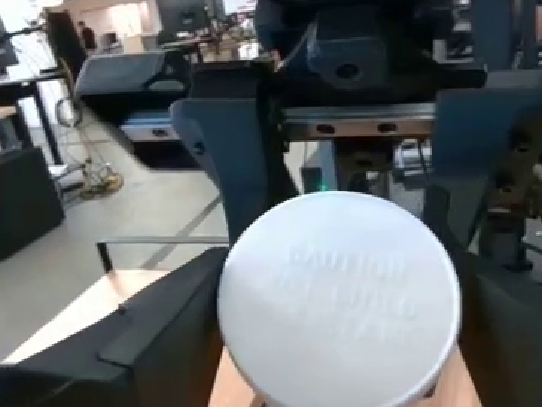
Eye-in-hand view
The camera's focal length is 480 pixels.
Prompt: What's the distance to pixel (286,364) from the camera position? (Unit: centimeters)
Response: roughly 8.2 cm

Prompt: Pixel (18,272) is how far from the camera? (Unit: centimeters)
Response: roughly 290.9 cm

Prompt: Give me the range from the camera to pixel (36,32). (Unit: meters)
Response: roughly 3.992 m

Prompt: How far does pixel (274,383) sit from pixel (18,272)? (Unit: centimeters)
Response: roughly 320.5 cm

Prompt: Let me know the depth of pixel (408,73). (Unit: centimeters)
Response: roughly 14.2 cm

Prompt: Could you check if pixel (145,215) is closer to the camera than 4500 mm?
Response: yes

